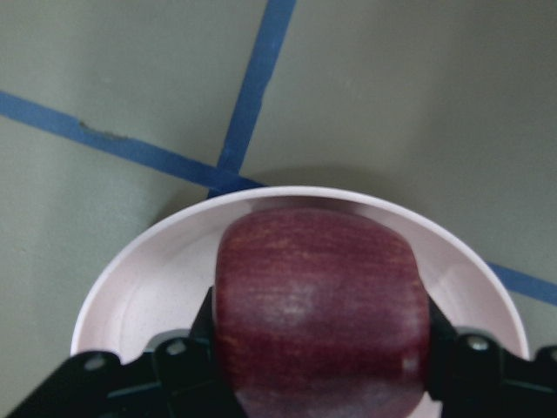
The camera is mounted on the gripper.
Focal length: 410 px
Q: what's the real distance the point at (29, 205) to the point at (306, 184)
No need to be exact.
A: 12 cm
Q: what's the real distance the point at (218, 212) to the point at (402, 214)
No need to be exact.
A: 7 cm
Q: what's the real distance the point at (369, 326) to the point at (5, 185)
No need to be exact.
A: 16 cm
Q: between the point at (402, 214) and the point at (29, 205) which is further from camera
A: The point at (29, 205)
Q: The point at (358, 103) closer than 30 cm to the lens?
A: Yep
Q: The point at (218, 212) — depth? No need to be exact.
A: 16 cm
